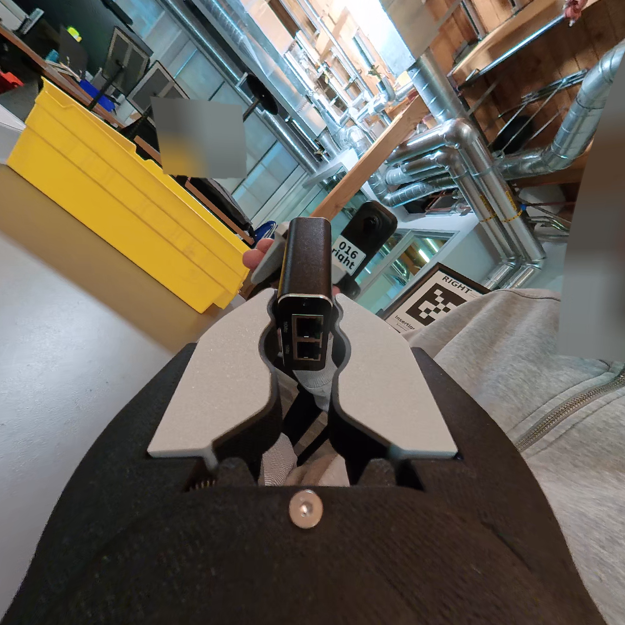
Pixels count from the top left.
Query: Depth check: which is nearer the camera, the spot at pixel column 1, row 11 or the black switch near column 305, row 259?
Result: the black switch near column 305, row 259
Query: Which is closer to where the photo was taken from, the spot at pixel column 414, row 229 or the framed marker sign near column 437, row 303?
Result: the framed marker sign near column 437, row 303
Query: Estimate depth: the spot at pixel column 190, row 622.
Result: 0.04 m
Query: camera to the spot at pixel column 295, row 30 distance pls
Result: 4.25 m
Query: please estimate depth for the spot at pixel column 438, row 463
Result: 0.06 m
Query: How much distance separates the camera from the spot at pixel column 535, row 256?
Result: 2.74 m
